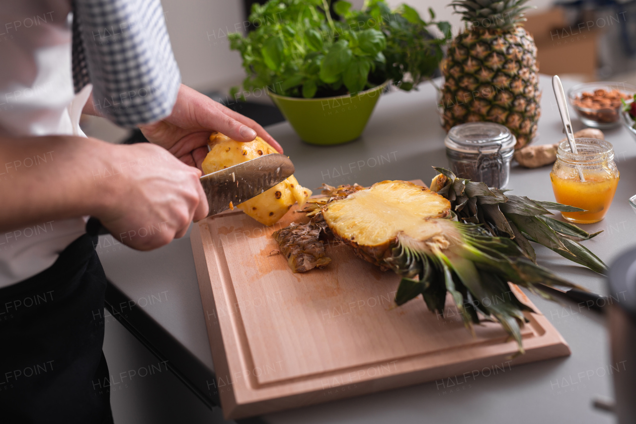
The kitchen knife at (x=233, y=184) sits 30.8 inches from the camera.
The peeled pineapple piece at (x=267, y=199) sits 32.3 inches from the camera.
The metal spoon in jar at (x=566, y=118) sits 32.6 inches from the camera.
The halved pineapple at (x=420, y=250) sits 26.9 inches from the camera.
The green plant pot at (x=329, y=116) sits 40.8 inches from the camera.
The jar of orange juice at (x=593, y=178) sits 31.5 inches from the camera.
